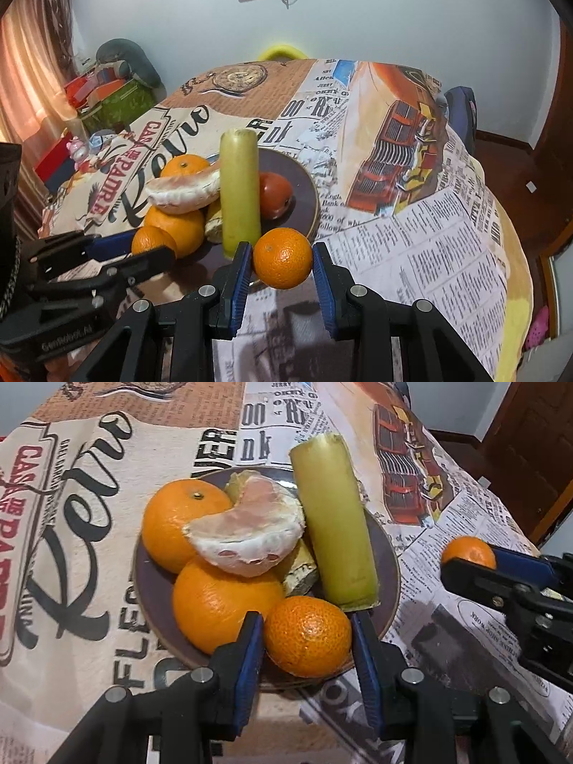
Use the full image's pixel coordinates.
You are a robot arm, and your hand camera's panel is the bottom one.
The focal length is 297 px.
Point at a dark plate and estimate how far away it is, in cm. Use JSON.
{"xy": [384, 544], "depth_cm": 23.4}
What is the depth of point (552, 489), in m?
1.393
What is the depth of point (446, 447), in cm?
180.3
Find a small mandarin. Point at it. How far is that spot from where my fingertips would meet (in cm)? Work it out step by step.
Where the fingertips would meet: at (309, 620), depth ≈ 13.1 cm
Small mandarin: at (309, 636), depth ≈ 10.2 cm
Ahead = object depth - fingertip depth = 10.2 - 13.1 = -2.9 cm
Right of the fingertips ≈ 0.0 cm
Down from the fingertips ≈ -0.2 cm
Distance = √(ahead² + right² + down²) = √((-2.9)² + 0.0² + (-0.2)²) = 2.9 cm
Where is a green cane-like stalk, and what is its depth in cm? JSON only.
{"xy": [337, 518], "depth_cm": 17.1}
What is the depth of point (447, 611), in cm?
22.2
